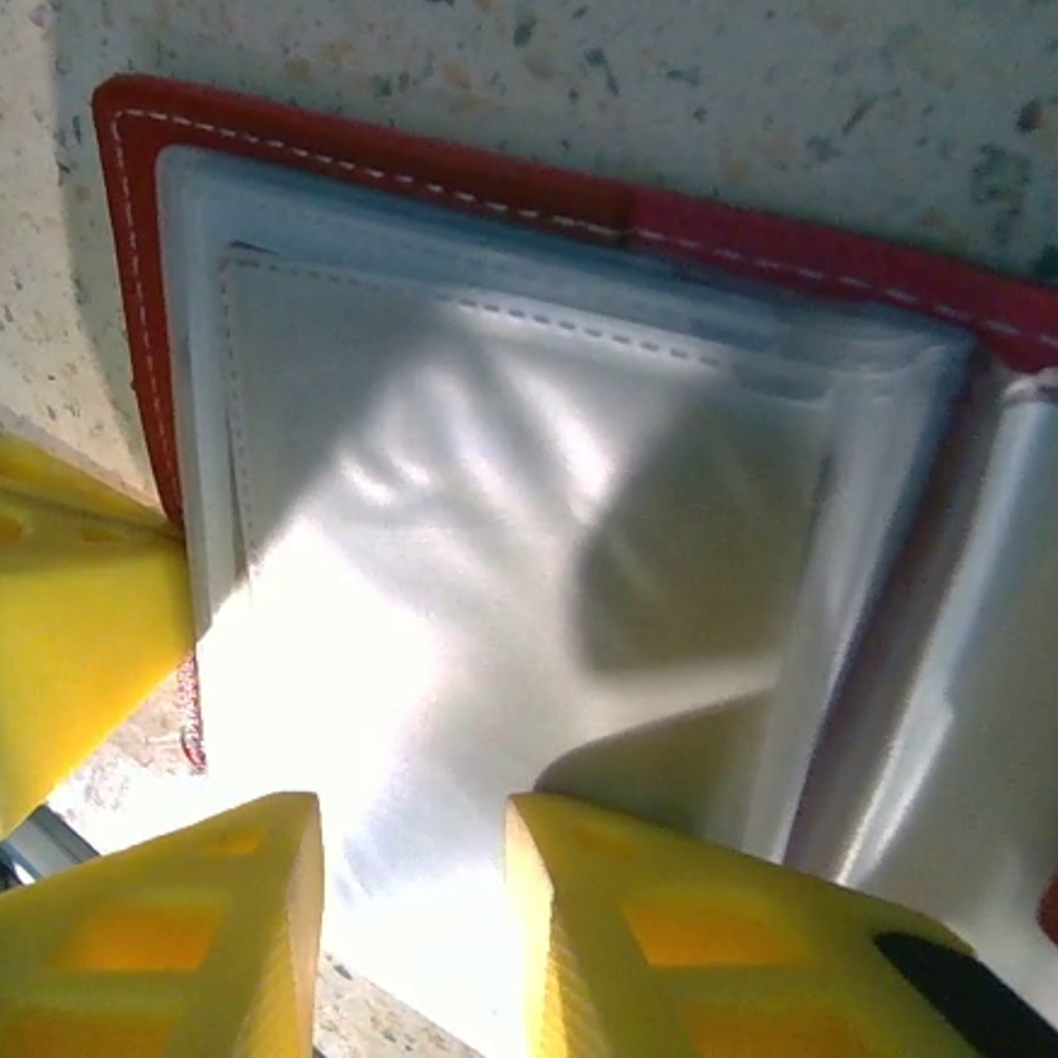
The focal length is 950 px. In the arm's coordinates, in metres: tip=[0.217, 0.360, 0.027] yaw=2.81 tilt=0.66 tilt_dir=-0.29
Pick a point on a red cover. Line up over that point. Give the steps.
Red cover: at (1032, 325)
Spot straight below the gripper: (476, 778)
Offset right in the image ≈ 0.036 m
Offset up in the image ≈ 0.055 m
Image right, in the arm's axes = (cos(yaw), sin(yaw)) = (cos(2.81), sin(2.81)) = (-0.946, 0.326)
Image up, in the arm's axes = (-sin(yaw), cos(yaw)) = (-0.326, -0.946)
Move = offset right × image right + offset up × image up = 0.036 × (-0.946, 0.326) + 0.055 × (-0.326, -0.946) = (-0.052, -0.040) m
New position = tip + move = (0.217, 0.360) + (-0.052, -0.040) = (0.165, 0.320) m
Distance to move = √((-0.052)² + (-0.040)²) = 0.066 m
Lined up already (within 0.02 m)? 0.066 ≥ 0.02, so no
